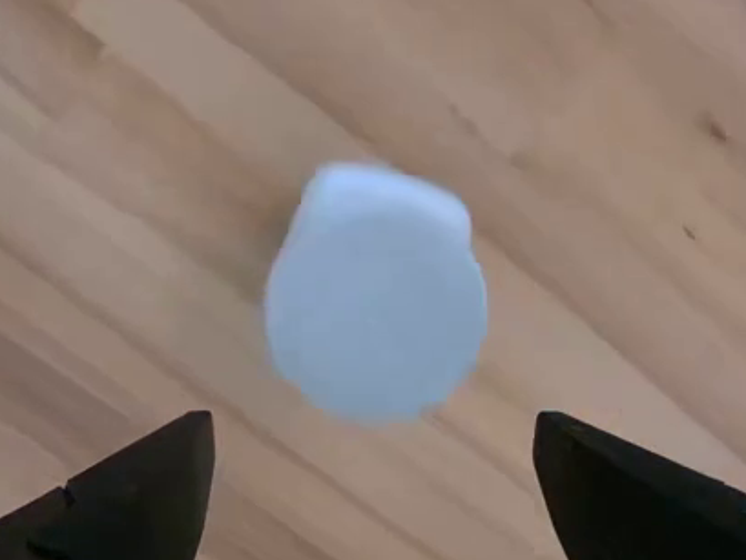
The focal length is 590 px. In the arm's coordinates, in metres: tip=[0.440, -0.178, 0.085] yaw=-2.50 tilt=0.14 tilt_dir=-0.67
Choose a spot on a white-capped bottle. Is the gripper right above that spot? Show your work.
White-capped bottle: pixel (378, 292)
Going straight down, the gripper lands at: (383, 427)
Offset right in the image ≈ -0.001 m
Offset up in the image ≈ 0.026 m
Image right, in the arm's axes = (cos(yaw), sin(yaw)) = (cos(-2.50), sin(-2.50)) = (-0.801, -0.598)
Image up, in the arm's axes = (-sin(yaw), cos(yaw)) = (0.598, -0.801)
Move = offset right × image right + offset up × image up = -0.001 × (-0.801, -0.598) + 0.026 × (0.598, -0.801) = (0.016, -0.020) m
Goal = tip + move = (0.440, -0.178) + (0.016, -0.020) = (0.456, -0.198) m
Distance to move = √(0.016² + (-0.020)²) = 0.026 m
Lined up (within 0.02 m)? 0.026 ≥ 0.02, so no
